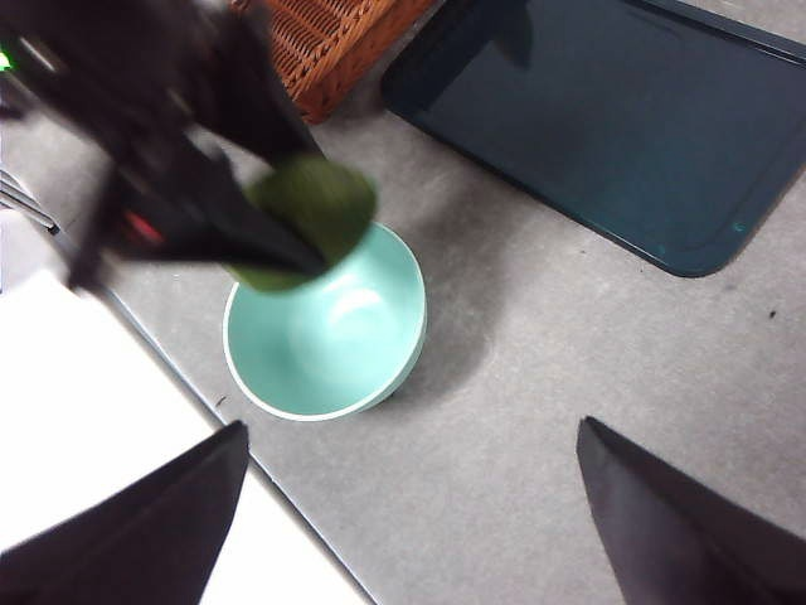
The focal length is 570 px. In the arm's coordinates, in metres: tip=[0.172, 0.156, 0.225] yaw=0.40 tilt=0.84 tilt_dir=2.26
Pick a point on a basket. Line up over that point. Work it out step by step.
Basket: pixel (317, 66)
Where the gripper would land: (530, 510)
Error right in the image: about -0.104 m
Error up in the image: about 0.262 m
Image right, in the arm's axes = (cos(yaw), sin(yaw)) = (cos(0.40), sin(0.40)) = (0.921, 0.389)
Image up, in the arm's axes = (-sin(yaw), cos(yaw)) = (-0.389, 0.921)
Move = error right * image right + error up * image up = -0.104 * (0.921, 0.389) + 0.262 * (-0.389, 0.921) = (-0.198, 0.201) m
New position = tip + move = (0.172, 0.156) + (-0.198, 0.201) = (-0.026, 0.357) m
Length of the move = sqrt((-0.198)^2 + 0.201^2) = 0.282 m
Lined up already (within 0.02 m)? 0.282 >= 0.02, so no
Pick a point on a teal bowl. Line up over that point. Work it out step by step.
Teal bowl: pixel (317, 352)
Where the gripper would land: (530, 510)
Error right in the image: about -0.124 m
Error up in the image: about 0.095 m
Image right, in the arm's axes = (cos(yaw), sin(yaw)) = (cos(0.40), sin(0.40)) = (0.921, 0.389)
Image up, in the arm's axes = (-sin(yaw), cos(yaw)) = (-0.389, 0.921)
Move = error right * image right + error up * image up = -0.124 * (0.921, 0.389) + 0.095 * (-0.389, 0.921) = (-0.151, 0.039) m
New position = tip + move = (0.172, 0.156) + (-0.151, 0.039) = (0.021, 0.195) m
Length of the move = sqrt((-0.151)^2 + 0.039^2) = 0.156 m
Lined up already (within 0.02 m)? 0.156 >= 0.02, so no
